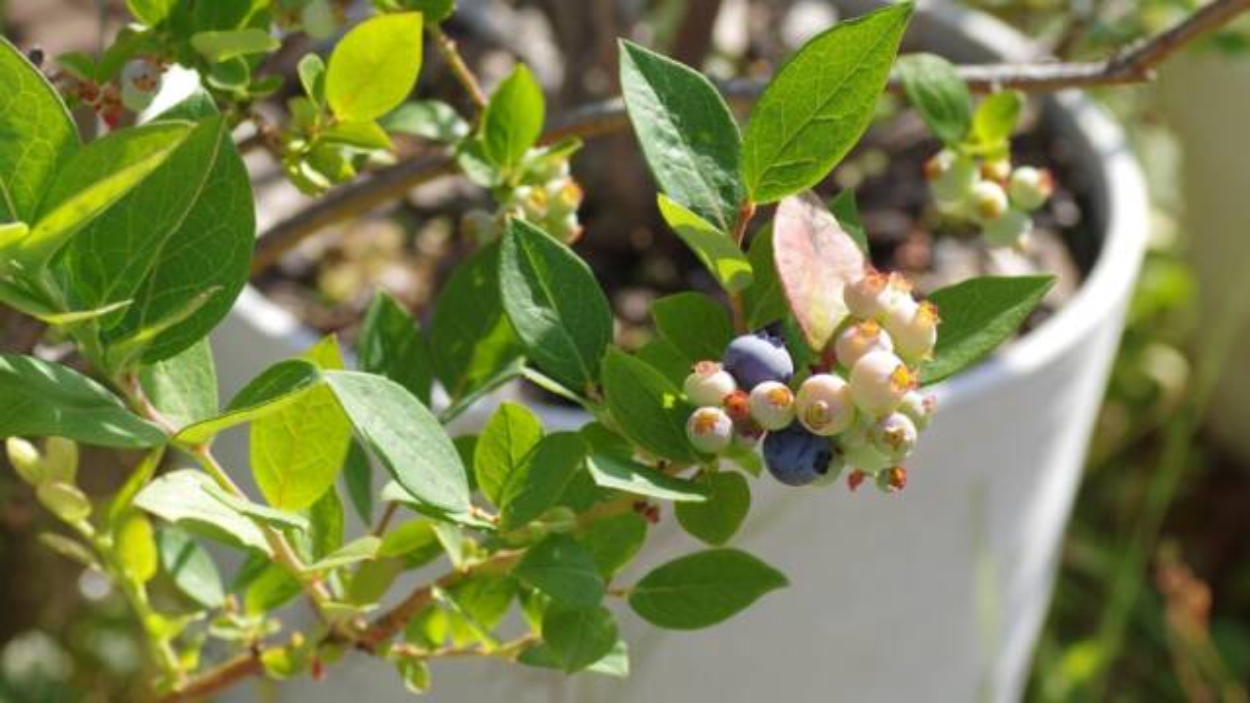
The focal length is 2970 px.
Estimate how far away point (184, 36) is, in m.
0.687
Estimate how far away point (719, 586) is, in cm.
66.1
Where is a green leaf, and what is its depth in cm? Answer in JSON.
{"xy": [170, 247], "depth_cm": 58.9}
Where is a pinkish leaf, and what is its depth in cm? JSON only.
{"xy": [815, 264], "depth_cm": 56.9}
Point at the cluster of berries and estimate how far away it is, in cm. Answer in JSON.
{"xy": [829, 397], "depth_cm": 54.3}
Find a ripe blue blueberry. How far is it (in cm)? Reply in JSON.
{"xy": [758, 360], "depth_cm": 56.2}
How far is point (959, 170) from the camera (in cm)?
77.9
